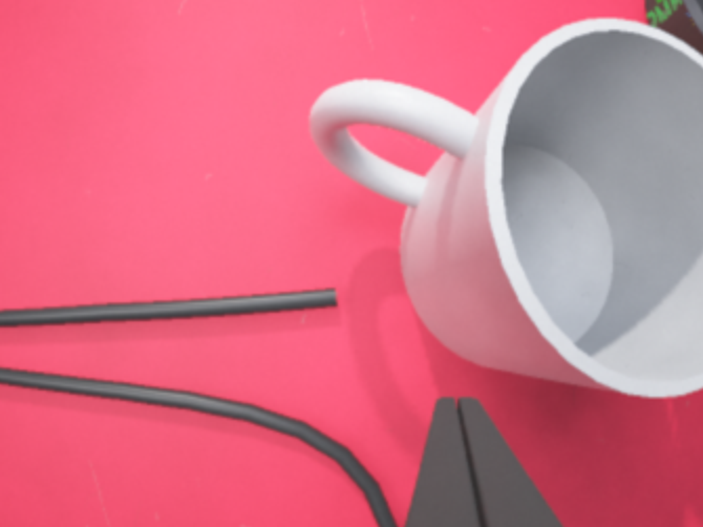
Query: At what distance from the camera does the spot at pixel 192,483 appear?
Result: About 15.5 cm from the camera.
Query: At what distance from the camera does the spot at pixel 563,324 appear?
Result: About 16.8 cm from the camera.
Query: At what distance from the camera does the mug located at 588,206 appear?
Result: About 17.4 cm from the camera.
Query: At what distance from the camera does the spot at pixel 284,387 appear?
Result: About 16.2 cm from the camera.
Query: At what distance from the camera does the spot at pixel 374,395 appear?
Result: About 16.4 cm from the camera.
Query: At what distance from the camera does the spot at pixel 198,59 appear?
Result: About 17.2 cm from the camera.
